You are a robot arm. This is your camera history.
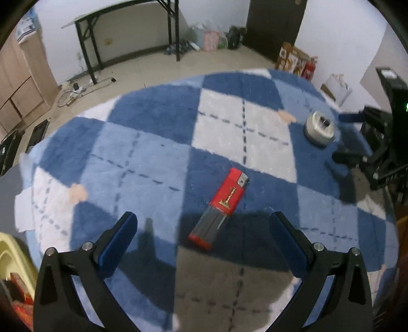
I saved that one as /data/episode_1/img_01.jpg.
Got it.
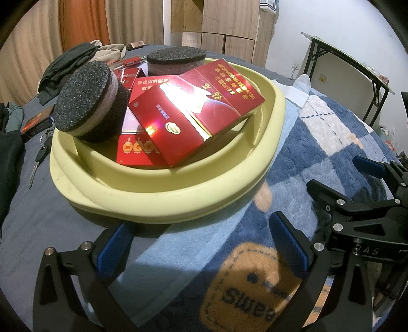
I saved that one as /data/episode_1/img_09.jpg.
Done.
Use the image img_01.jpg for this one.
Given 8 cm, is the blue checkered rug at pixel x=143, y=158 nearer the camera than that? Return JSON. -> {"value": false}
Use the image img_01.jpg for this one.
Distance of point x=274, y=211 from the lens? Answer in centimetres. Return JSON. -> {"value_cm": 13.8}
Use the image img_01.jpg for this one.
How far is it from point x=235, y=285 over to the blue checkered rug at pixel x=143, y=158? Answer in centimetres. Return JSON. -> {"value_cm": 14.9}
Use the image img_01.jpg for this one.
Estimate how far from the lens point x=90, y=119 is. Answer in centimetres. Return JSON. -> {"value_cm": 17.5}
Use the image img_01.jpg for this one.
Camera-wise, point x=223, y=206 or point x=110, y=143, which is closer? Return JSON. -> {"value": "point x=223, y=206"}
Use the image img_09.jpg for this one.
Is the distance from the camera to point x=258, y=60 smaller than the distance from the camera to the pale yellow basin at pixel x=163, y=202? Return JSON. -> {"value": false}
